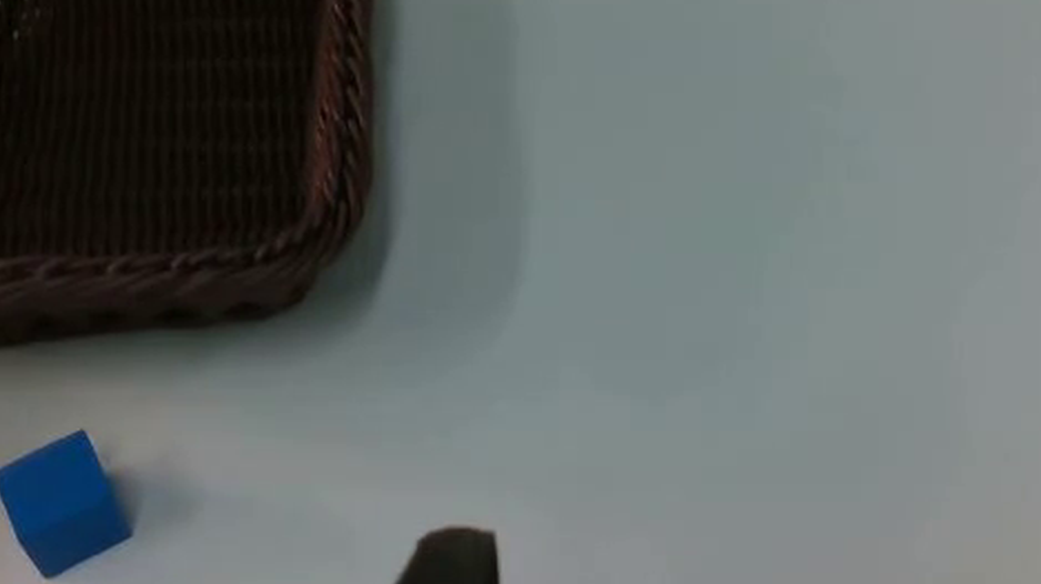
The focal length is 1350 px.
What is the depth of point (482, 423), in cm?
45.6
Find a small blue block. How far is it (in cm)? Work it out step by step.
Pixel: (63, 511)
Endpoints: (36, 452), (86, 559)
Span in pixels = sqrt((86 - 36)**2 + (559 - 452)**2) = 118 px
True span ~ 3.7 cm
Distance = focal length * true span / span in pixels = 1350 * 3.7 / 118 = 42.3 cm
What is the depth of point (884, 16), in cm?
58.8
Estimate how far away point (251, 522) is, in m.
0.43
